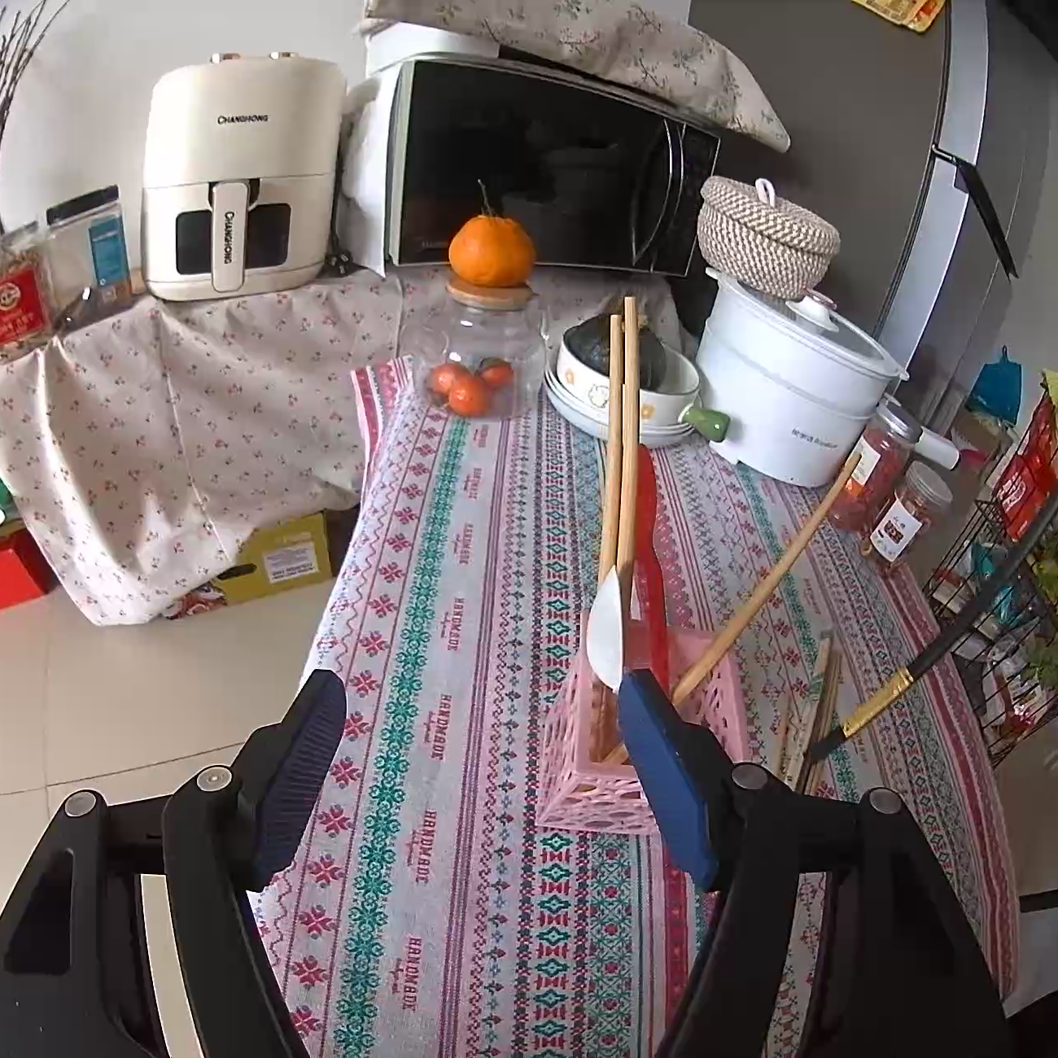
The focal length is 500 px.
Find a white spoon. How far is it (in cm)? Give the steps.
Position in the image: (608, 627)
Edges: (603, 581), (605, 685)
Apparent size = sqrt((605 - 603)^2 + (685 - 581)^2) = 104 px
Physical size ≈ 4.1 cm
Depth = focal length * physical size / apparent size = 500 * 4.1 / 104 = 19.7 cm
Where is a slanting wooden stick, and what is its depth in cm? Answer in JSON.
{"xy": [769, 587], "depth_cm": 20.5}
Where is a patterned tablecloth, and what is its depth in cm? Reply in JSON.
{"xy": [435, 652], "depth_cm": 30.9}
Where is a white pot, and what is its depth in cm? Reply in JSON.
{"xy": [793, 391], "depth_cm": 41.3}
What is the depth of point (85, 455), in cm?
43.8
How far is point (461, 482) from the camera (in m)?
0.425
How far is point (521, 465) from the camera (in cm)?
45.2
